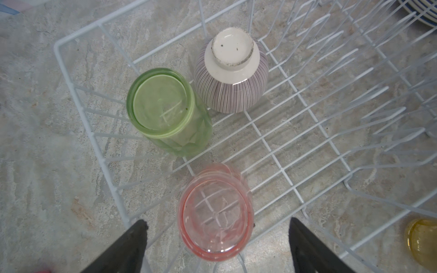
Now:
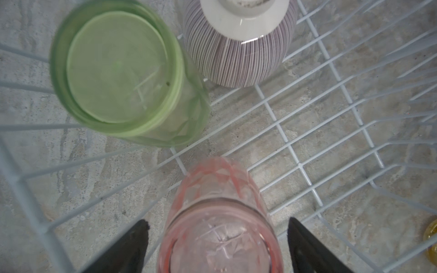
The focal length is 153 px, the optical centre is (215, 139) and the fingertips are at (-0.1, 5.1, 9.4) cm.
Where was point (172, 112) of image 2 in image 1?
[188, 124]
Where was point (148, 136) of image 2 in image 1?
[173, 139]
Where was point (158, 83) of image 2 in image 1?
[180, 110]
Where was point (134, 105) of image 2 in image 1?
[161, 124]
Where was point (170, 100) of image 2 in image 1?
[187, 117]
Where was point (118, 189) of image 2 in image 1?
[141, 193]
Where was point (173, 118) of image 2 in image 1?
[188, 129]
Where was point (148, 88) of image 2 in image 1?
[170, 115]
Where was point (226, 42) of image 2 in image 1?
[221, 85]
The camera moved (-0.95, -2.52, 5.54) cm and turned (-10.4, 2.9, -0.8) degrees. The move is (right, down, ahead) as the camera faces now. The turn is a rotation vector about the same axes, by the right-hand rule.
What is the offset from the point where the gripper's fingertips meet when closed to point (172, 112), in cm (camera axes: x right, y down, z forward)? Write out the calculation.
Same point in image 1: (188, 124)
Lens distortion: small
With the camera's turn undone = (188, 124) rotated by (10.4, -2.9, 0.8) degrees = (179, 94)
Parallax in y = 94 - 112 = -18 px
Pixels from centre = 94 - 139 = -45 px
Depth = (focal length · move down - pixels from centre · move ahead) / parallax = (153 · (-2.52) - (-45) · 5.54) / (-18) = (-385.56 - (-249.3)) / (-18) = -136.26 / (-18) = 7.6 cm
Right of the camera = (x - centre x) · depth / focal length = (172 - 215) · 7.6 / 153 = -2.1 cm
Down from the camera = (y - centre y) · depth / focal length = (112 - 139) · 7.6 / 153 = -1.3 cm
From the fingertips = (right, down, depth) - fingertips = (-2.1, -1.3, 7.6) - (-0.1, 5.1, 9.4) = (-2.0, -6.4, -1.8) cm
Between the fingers? no
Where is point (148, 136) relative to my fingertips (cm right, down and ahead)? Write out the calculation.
Same point in image 1: (173, 139)
Lens distortion: small
With the camera's turn undone = (173, 139) rotated by (10.4, -2.9, 0.8) degrees = (164, 110)
Parallax in y = 110 - 136 = -26 px
Pixels from centre = 110 - 139 = -29 px
Depth = (focal length · move down - pixels from centre · move ahead) / parallax = (153 · (-2.52) - (-29) · 5.54) / (-26) = (-385.56 - (-160.66)) / (-26) = -224.9 / (-26) = 8.7 cm
Right of the camera = (x - centre x) · depth / focal length = (148 - 215) · 8.7 / 153 = -3.8 cm
Down from the camera = (y - centre y) · depth / focal length = (136 - 139) · 8.7 / 153 = -0.2 cm
From the fingertips = (right, down, depth) - fingertips = (-3.8, -0.2, 8.7) - (-0.1, 5.1, 9.4) = (-3.7, -5.3, -0.7) cm
Between the fingers? no
